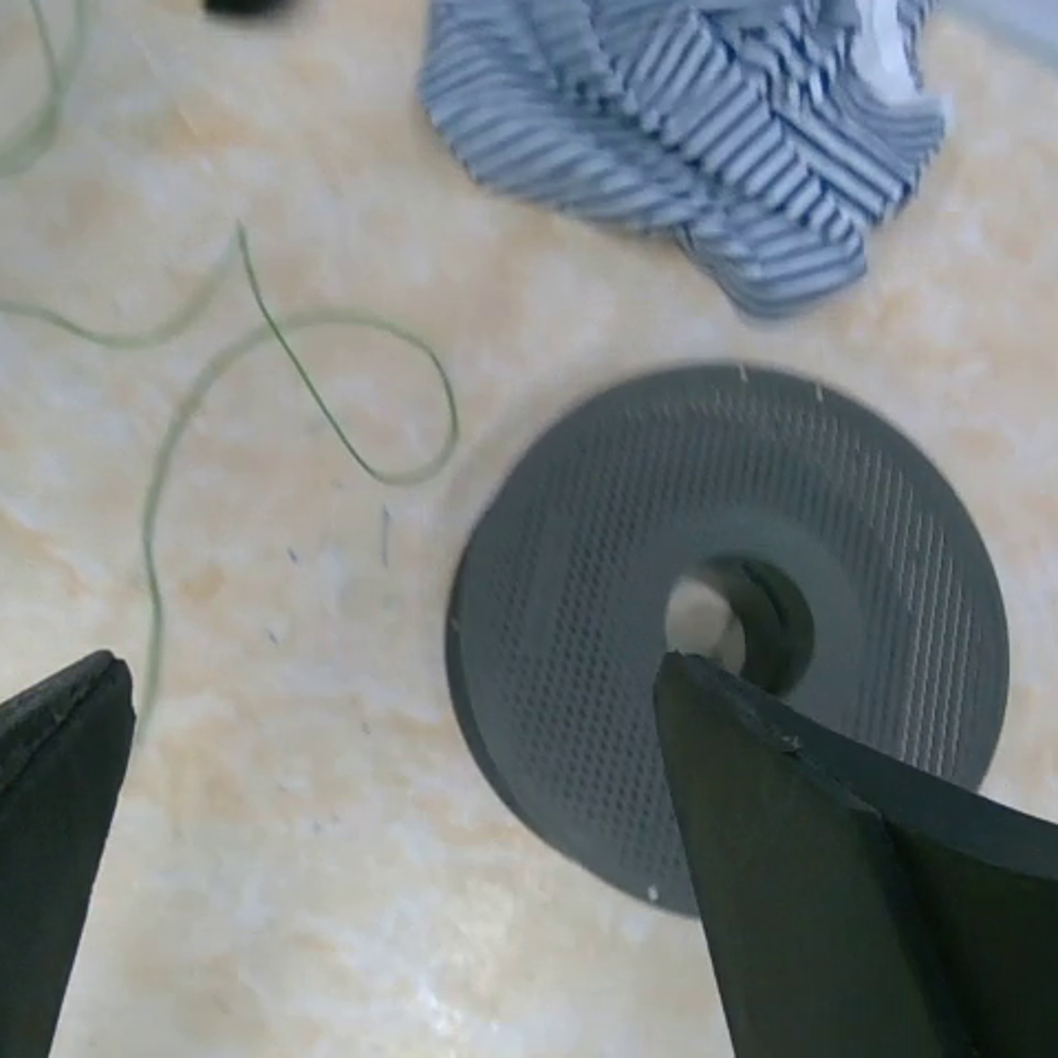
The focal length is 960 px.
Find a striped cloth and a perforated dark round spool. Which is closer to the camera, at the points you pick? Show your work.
Striped cloth: at (713, 122), depth: about 39.5 cm
Perforated dark round spool: at (717, 463), depth: about 34.7 cm
Comparison: 34.7 < 39.5
Answer: perforated dark round spool
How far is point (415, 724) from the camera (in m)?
0.388
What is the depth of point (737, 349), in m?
0.429
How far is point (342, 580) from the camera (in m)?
0.397
